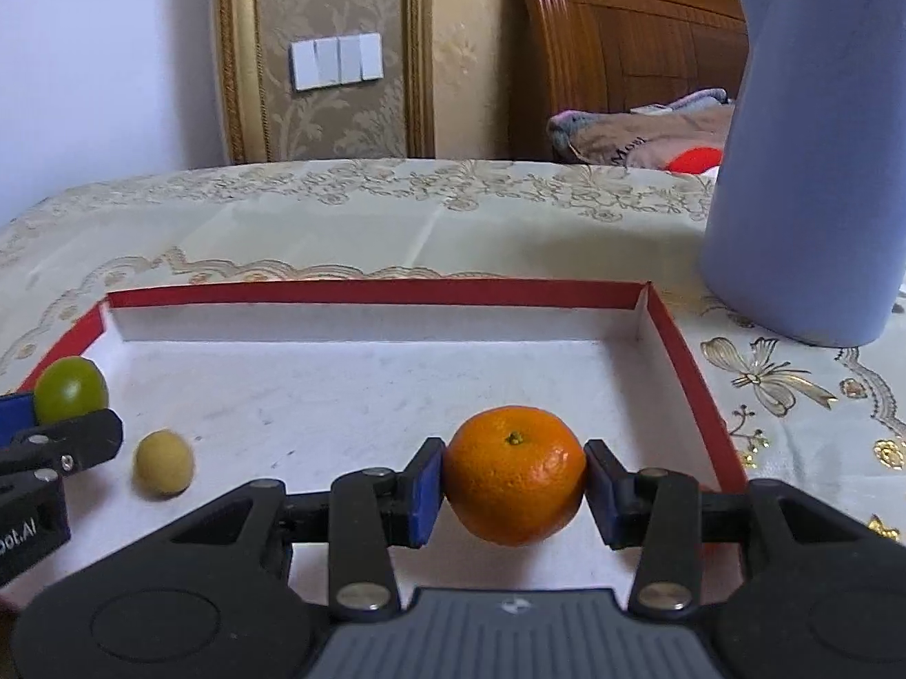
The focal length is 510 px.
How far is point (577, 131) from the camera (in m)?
1.002
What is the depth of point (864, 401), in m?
0.229
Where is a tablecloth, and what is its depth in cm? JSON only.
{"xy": [391, 217], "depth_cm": 40.2}
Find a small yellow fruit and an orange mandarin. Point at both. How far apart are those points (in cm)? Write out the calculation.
Small yellow fruit: pixel (162, 463), depth ≈ 16.3 cm
Orange mandarin: pixel (516, 474), depth ≈ 11.7 cm
Offset across the image ≈ 14.1 cm
Depth offset = 16.3 − 11.7 = 4.6 cm
Total distance = √(offset across the image² + depth offset²) = √(14.1² + 4.6²) = 14.8 cm
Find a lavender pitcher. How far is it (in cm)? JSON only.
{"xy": [824, 163], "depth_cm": 23.6}
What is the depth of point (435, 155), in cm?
107.7
